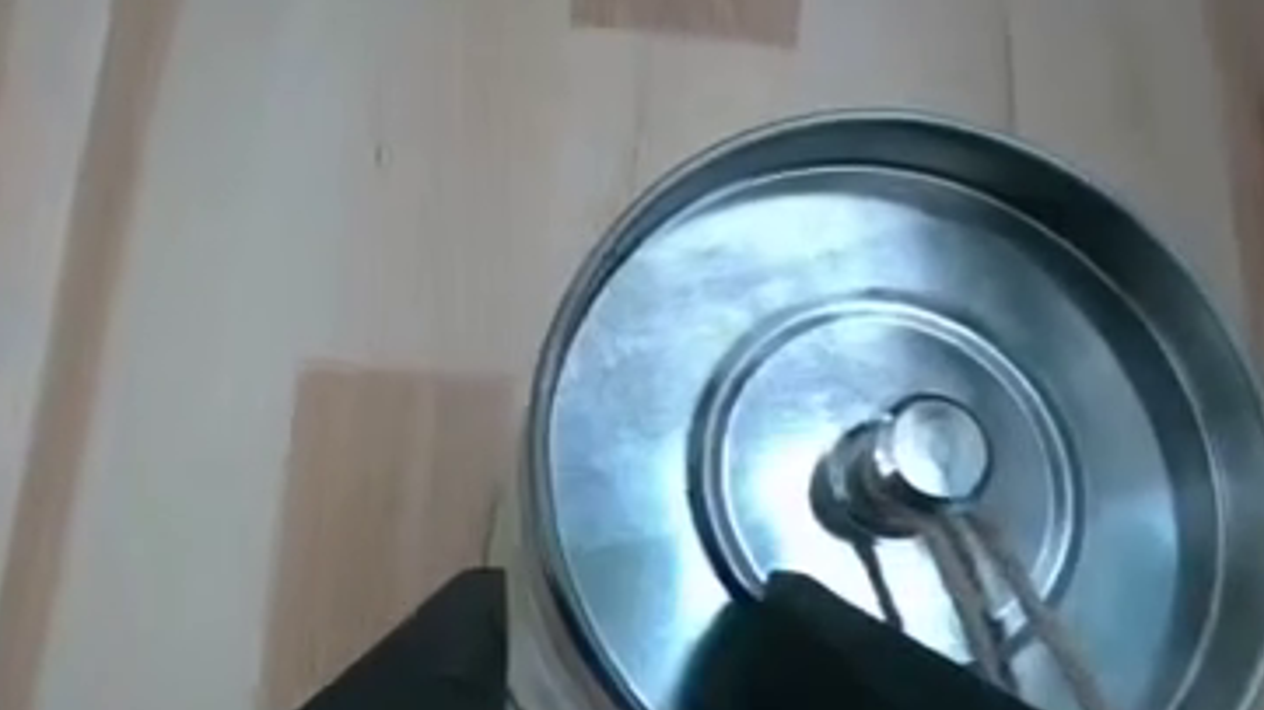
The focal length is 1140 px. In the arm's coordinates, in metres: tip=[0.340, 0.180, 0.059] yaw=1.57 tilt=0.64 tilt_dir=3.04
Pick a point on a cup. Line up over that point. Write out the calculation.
Cup: pixel (915, 459)
Where the gripper would land: (641, 619)
Error right in the picture ~ 0.021 m
Error up in the picture ~ 0.012 m
Picture right, in the arm's axes = (cos(yaw), sin(yaw)) = (cos(1.57), sin(1.57)) = (0.001, 1.000)
Picture up, in the arm's axes = (-sin(yaw), cos(yaw)) = (-1.000, 0.001)
Move = error right * picture right + error up * picture up = 0.021 * (0.001, 1.000) + 0.012 * (-1.000, 0.001) = (-0.012, 0.021) m
New position = tip + move = (0.340, 0.180) + (-0.012, 0.021) = (0.328, 0.201) m
Distance to move = sqrt((-0.012)**2 + 0.021**2) = 0.024 m
Lined up to begin with (within 0.02 m)? 0.024 >= 0.02, so no
